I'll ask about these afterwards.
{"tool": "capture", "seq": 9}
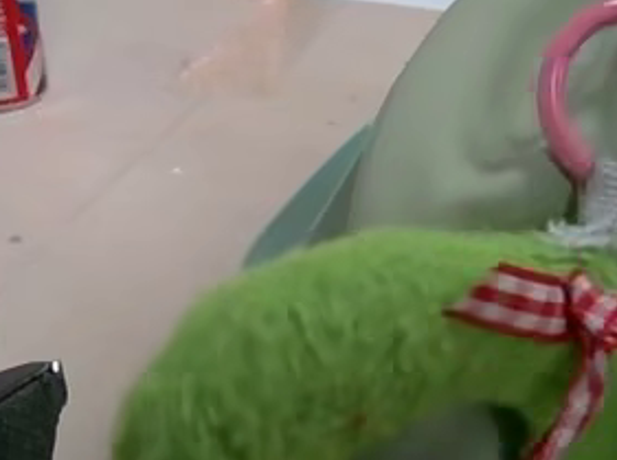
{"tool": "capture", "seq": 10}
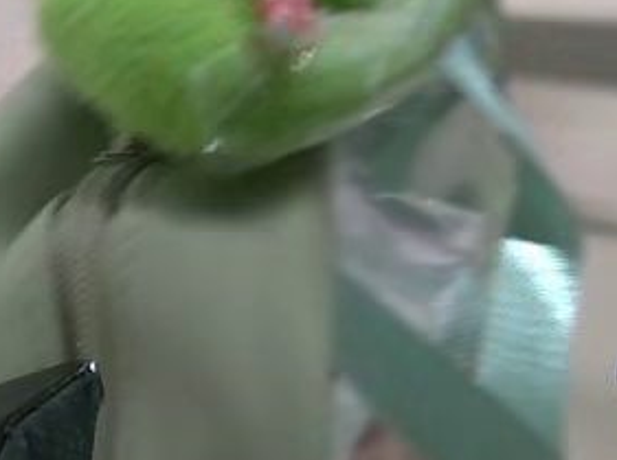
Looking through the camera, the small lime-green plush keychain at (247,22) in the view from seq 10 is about 12.2cm away.
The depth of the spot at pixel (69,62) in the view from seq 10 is 12.6cm.
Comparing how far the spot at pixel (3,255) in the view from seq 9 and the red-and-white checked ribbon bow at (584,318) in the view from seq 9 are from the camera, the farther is the spot at pixel (3,255) in the view from seq 9.
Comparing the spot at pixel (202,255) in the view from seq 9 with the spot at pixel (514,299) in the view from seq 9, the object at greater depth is the spot at pixel (202,255) in the view from seq 9.
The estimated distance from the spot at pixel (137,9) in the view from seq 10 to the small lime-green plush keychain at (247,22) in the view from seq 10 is 1.5cm.
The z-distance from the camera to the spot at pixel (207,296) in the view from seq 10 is 12.1cm.
